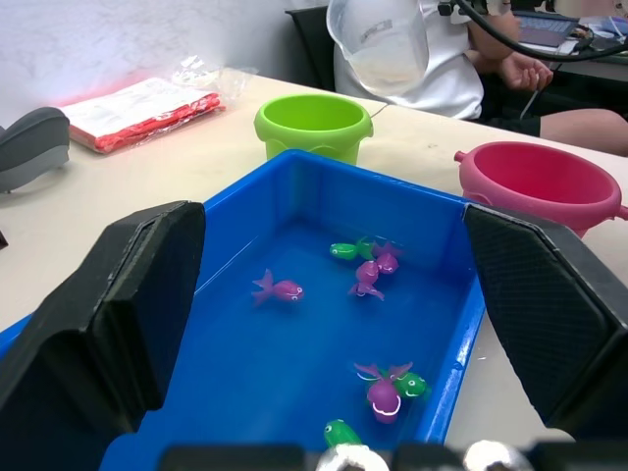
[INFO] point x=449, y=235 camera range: 289 mm
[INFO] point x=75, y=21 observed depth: 583 mm
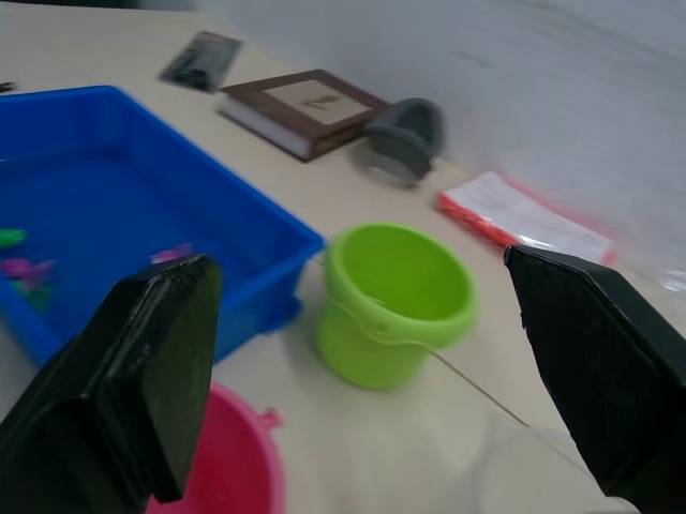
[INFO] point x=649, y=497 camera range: 60 mm
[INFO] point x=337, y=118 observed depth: 666 mm
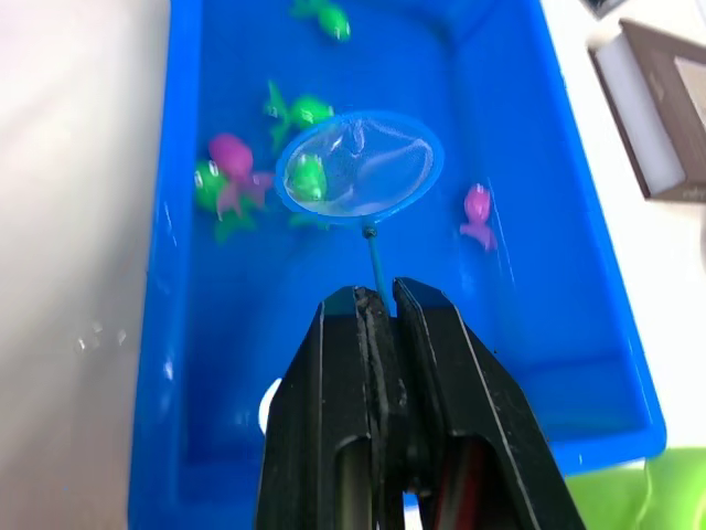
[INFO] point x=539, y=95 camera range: 234 mm
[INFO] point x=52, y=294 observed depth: 165 mm
